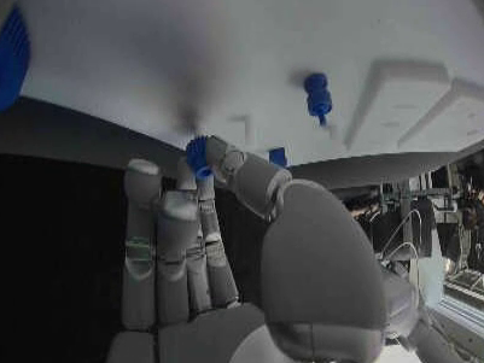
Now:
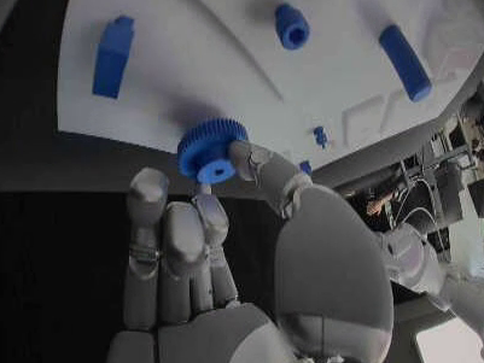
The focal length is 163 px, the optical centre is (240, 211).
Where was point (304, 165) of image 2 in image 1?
[277, 156]
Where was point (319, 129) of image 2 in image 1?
[318, 80]
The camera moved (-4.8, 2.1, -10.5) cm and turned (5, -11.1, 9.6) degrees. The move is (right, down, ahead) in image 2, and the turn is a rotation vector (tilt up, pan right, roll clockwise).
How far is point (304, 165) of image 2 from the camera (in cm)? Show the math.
Same point in image 1: (277, 156)
Lens distortion: too large to triangulate
Depth ≈ 26.8 cm
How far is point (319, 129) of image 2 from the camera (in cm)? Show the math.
Same point in image 1: (318, 80)
Lens distortion: too large to triangulate
Depth ≈ 17.1 cm
